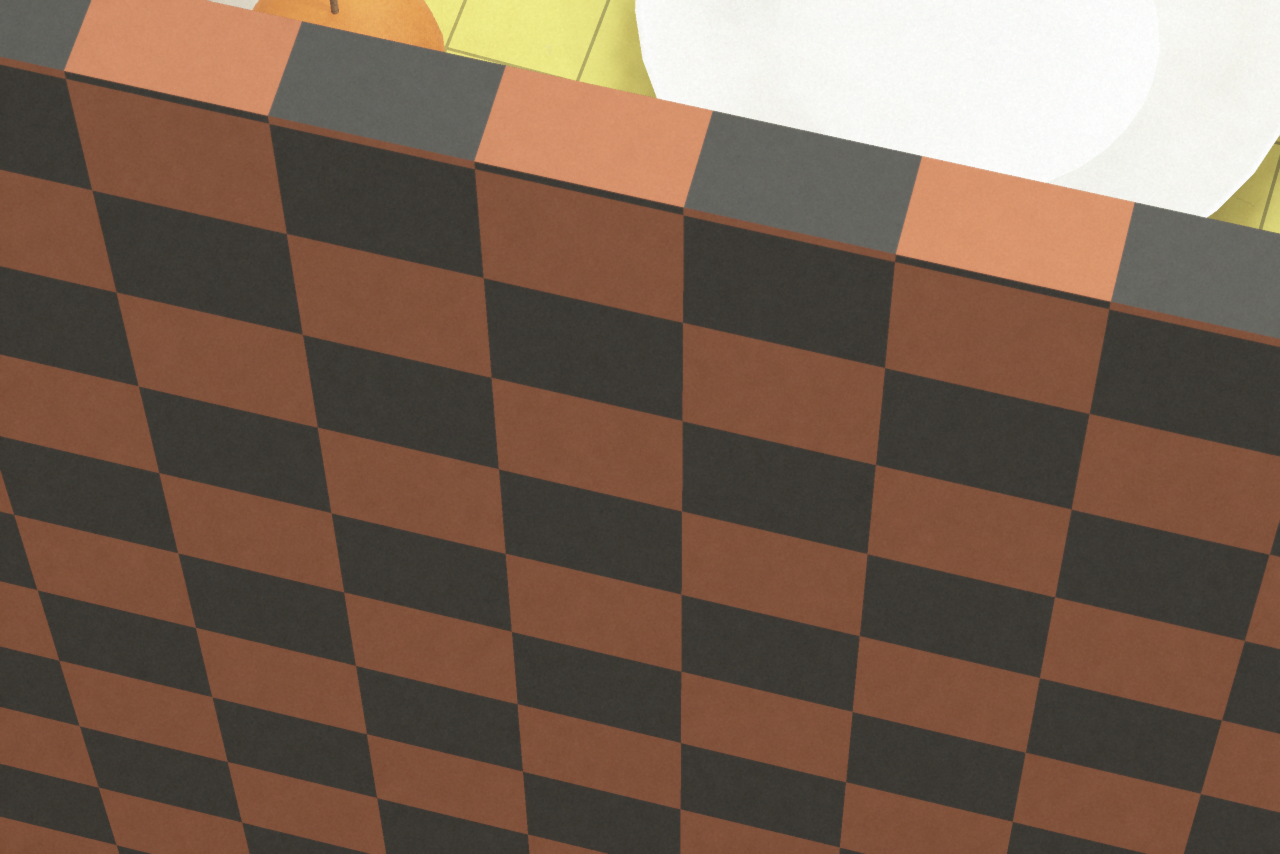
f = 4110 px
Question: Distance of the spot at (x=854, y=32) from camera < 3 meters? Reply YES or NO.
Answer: YES

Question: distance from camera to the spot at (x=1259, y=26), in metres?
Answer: 1.33 meters

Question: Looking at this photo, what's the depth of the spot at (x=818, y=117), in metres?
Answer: 1.33 meters

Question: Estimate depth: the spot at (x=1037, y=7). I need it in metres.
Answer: 1.35 meters

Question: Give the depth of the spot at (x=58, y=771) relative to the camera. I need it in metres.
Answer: 1.00 meters

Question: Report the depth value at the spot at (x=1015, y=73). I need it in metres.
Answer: 1.34 meters

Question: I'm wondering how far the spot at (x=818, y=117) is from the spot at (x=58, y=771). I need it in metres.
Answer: 0.43 meters

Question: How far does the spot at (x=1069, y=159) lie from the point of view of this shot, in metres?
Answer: 1.32 meters

